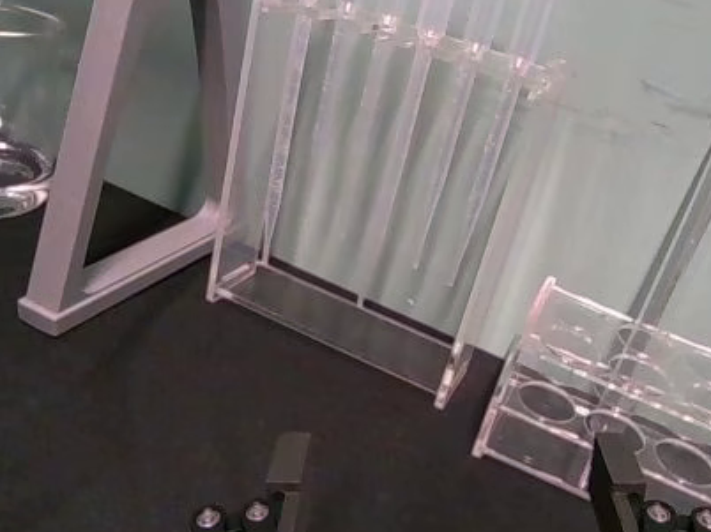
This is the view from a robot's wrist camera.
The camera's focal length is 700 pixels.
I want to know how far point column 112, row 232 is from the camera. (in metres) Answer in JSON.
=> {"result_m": 0.466}
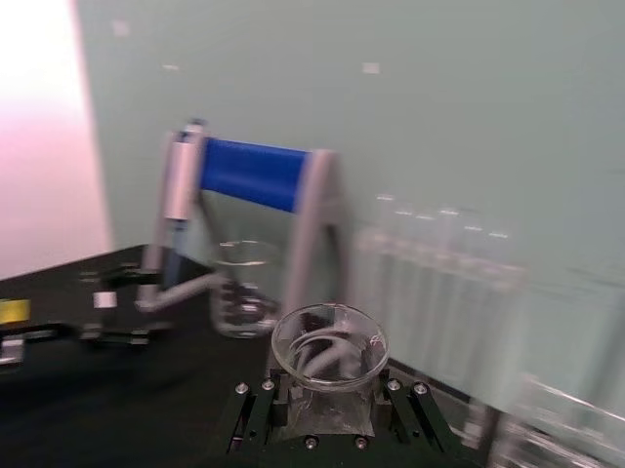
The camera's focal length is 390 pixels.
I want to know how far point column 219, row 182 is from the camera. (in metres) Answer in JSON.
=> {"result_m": 0.499}
